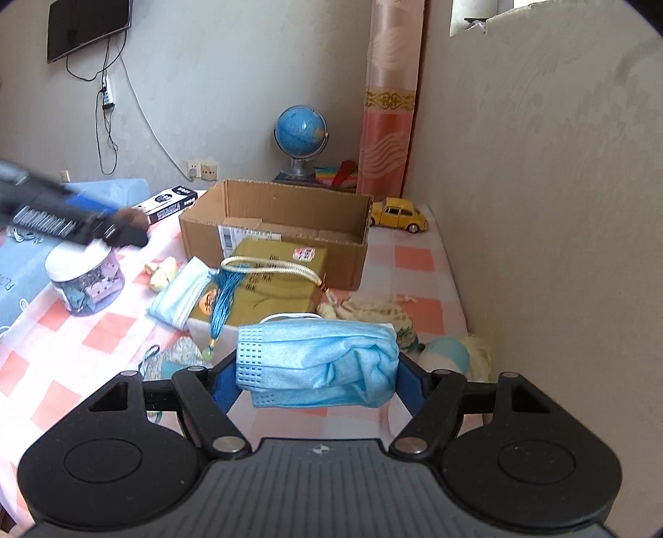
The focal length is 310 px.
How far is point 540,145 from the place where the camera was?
198 millimetres

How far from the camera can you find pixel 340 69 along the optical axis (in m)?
1.042

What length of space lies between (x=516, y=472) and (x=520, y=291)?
23.3 centimetres

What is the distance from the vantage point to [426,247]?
0.451m

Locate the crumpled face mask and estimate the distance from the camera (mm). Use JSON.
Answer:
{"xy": [319, 364], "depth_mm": 118}

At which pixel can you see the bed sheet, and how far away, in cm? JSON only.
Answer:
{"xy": [104, 327], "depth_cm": 28.8}

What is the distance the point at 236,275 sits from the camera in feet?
0.871

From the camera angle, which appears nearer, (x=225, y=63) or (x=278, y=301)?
(x=278, y=301)

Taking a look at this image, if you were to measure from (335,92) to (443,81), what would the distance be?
74.1 cm

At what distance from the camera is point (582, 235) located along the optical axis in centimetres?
14.9

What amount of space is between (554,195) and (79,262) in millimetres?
470

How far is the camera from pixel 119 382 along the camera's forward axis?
0.074m

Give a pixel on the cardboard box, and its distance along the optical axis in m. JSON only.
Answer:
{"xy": [274, 219], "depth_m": 0.465}

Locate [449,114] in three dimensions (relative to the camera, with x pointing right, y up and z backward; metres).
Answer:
(0.233, 0.313, -0.473)

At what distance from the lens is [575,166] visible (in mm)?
152

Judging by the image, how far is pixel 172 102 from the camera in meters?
1.167

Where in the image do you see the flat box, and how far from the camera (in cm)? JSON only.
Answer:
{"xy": [274, 282], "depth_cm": 27.0}

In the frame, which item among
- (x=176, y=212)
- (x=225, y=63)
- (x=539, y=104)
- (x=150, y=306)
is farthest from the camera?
(x=225, y=63)

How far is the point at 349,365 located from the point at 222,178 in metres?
1.484

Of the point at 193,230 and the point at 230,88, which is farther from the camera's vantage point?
the point at 230,88

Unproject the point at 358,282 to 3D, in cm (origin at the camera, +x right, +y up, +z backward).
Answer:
(4.0, 0.1, -35.3)

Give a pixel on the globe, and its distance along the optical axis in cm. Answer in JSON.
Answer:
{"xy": [301, 128], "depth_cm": 104.0}

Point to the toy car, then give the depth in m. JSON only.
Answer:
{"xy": [400, 214], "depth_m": 0.479}
